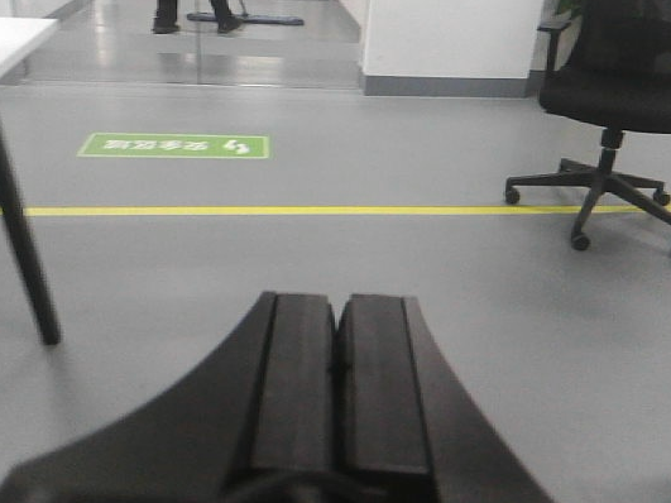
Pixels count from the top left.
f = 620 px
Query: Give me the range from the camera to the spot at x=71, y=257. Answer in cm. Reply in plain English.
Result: From the viewpoint of this photo, the spot at x=71, y=257 is 176.7 cm away.
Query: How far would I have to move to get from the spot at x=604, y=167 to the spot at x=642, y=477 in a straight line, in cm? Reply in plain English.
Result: In the real scene, the spot at x=604, y=167 and the spot at x=642, y=477 are separated by 123.6 cm, point to point.
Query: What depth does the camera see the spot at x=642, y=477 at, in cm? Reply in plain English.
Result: Relative to the camera, the spot at x=642, y=477 sits at a depth of 125.0 cm.
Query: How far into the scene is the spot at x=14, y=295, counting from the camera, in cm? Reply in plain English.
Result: In camera coordinates, the spot at x=14, y=295 has a depth of 159.8 cm.
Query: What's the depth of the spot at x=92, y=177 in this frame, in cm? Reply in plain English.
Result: The camera is separated from the spot at x=92, y=177 by 224.7 cm.
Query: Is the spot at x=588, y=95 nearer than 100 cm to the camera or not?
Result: no
